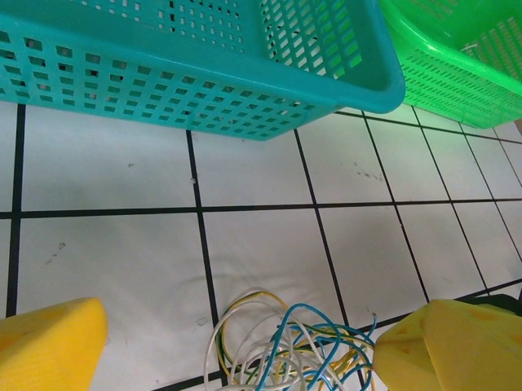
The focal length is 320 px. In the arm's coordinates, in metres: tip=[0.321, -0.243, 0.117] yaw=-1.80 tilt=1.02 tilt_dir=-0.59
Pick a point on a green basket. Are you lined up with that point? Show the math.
Green basket: at (455, 57)
Spot straight below the gripper: (168, 334)
Offset right in the picture ≈ 0.192 m
Offset up in the picture ≈ 0.220 m
Picture right, in the arm's axes = (cos(yaw), sin(yaw)) = (cos(-1.80), sin(-1.80)) = (-0.227, -0.974)
Picture up, in the arm's axes = (-sin(yaw), cos(yaw)) = (0.974, -0.227)
Move = offset right × picture right + offset up × picture up = 0.192 × (-0.227, -0.974) + 0.220 × (0.974, -0.227) = (0.171, -0.237) m
Target = tip + move = (0.321, -0.243) + (0.171, -0.237) = (0.492, -0.480) m
Distance to move = √(0.171² + (-0.237)²) = 0.292 m
Lined up (within 0.02 m)? 0.292 ≥ 0.02, so no
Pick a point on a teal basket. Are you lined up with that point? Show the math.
Teal basket: at (241, 68)
Spot straight below the gripper: (168, 334)
Offset right in the picture ≈ -0.009 m, after correcting for the viewing angle (in raw pixels, the point is right of the landing spot)
Offset up in the picture ≈ 0.095 m
Picture right, in the arm's axes = (cos(yaw), sin(yaw)) = (cos(-1.80), sin(-1.80)) = (-0.227, -0.974)
Picture up, in the arm's axes = (-sin(yaw), cos(yaw)) = (0.974, -0.227)
Move = offset right × picture right + offset up × picture up = -0.009 × (-0.227, -0.974) + 0.095 × (0.974, -0.227) = (0.095, -0.013) m
Target = tip + move = (0.321, -0.243) + (0.095, -0.013) = (0.416, -0.256) m
Distance to move = √(0.095² + (-0.013)²) = 0.096 m
Lined up (within 0.02 m)? 0.096 ≥ 0.02, so no
